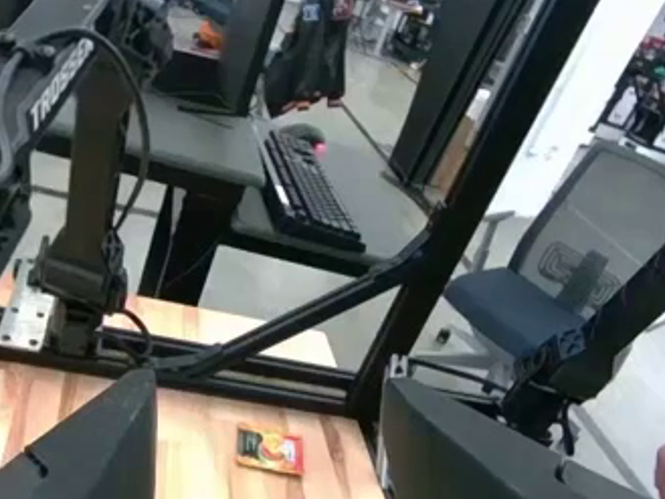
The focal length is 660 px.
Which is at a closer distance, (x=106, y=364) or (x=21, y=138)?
(x=21, y=138)

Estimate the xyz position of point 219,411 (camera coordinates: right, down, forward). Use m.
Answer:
(-0.130, 0.186, 0.734)

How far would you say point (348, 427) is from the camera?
801 millimetres

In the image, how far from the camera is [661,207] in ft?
8.005

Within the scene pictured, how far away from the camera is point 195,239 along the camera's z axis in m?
1.049

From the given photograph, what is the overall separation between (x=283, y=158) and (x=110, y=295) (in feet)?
2.161

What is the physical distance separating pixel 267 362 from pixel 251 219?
31.0 centimetres

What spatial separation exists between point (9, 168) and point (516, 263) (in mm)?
2683

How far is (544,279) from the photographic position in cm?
269.0

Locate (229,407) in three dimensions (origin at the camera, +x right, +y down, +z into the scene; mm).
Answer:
(-120, 183, 744)

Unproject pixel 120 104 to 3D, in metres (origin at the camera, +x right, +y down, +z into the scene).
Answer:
(-0.174, -0.120, 0.523)

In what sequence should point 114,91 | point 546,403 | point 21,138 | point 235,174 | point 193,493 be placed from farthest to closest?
point 235,174
point 546,403
point 193,493
point 114,91
point 21,138

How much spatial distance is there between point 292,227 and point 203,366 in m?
0.369

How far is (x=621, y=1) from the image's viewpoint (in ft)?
12.155

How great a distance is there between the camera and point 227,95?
41.63 inches

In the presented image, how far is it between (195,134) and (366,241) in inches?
13.18

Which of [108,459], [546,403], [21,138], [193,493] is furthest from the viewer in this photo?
[546,403]

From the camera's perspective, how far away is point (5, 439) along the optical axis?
0.576 metres

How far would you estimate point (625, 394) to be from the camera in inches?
122.05

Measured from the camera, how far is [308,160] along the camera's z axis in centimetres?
131.5

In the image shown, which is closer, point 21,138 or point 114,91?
point 21,138

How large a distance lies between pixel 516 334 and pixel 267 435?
168.1cm

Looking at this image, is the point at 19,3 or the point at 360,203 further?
the point at 360,203
